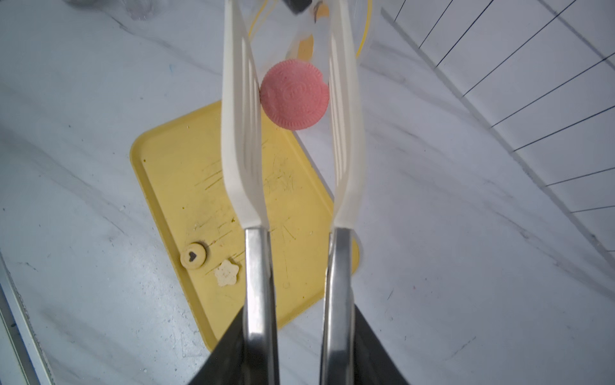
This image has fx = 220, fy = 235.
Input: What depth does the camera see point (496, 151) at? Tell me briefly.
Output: Point (496, 151) appears at a camera distance of 15.0 inches.
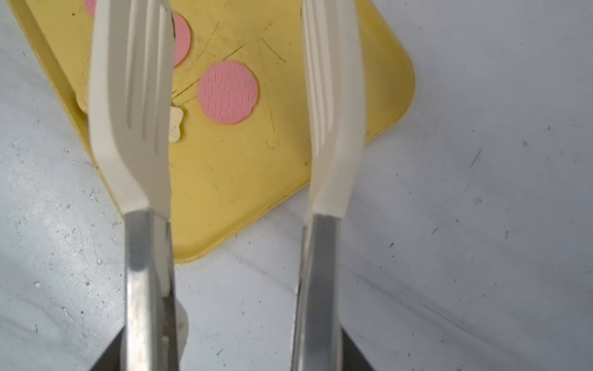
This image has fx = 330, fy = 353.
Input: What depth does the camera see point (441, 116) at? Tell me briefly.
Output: Point (441, 116) appears at a camera distance of 10.4 inches.
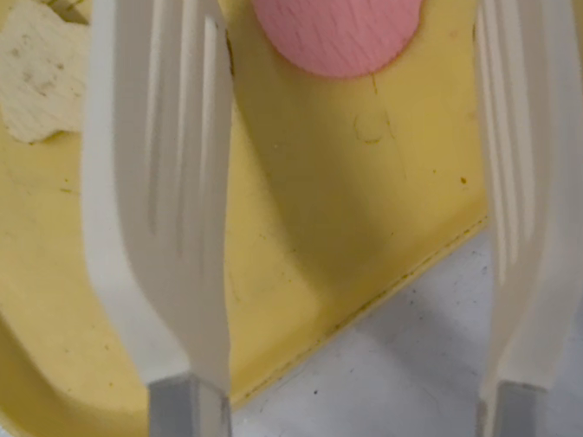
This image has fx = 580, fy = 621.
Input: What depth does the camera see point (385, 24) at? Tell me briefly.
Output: Point (385, 24) appears at a camera distance of 5.8 inches.
